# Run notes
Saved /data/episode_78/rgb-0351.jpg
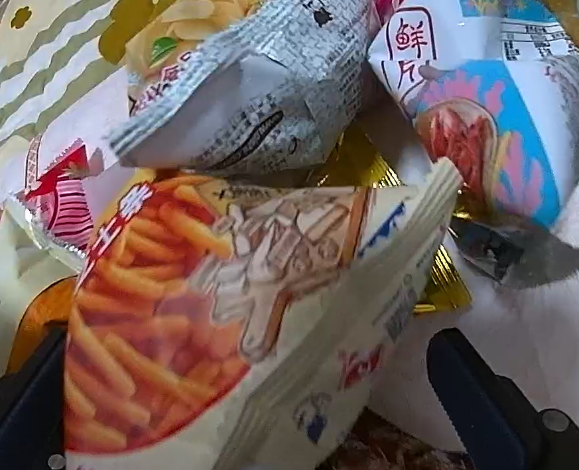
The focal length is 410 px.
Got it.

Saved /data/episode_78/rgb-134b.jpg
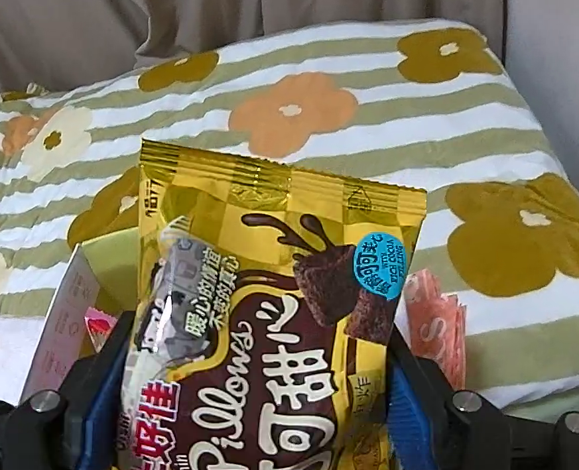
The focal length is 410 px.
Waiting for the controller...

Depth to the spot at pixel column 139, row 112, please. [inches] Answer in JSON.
{"result_in": 40.7}
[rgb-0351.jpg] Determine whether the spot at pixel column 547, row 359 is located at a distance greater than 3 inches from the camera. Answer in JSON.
{"result": true}
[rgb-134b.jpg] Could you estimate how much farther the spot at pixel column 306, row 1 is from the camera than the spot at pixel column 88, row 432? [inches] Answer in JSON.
{"result_in": 42.0}
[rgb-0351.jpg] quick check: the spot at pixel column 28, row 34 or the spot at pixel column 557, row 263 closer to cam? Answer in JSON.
{"result": "spot at pixel column 557, row 263"}
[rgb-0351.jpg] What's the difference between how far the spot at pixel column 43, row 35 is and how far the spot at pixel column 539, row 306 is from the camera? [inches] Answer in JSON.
{"result_in": 20.6}
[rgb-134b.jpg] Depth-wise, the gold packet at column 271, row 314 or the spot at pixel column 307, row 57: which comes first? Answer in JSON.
{"result": "gold packet at column 271, row 314"}
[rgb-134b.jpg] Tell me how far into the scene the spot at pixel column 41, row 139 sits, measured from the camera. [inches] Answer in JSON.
{"result_in": 42.8}
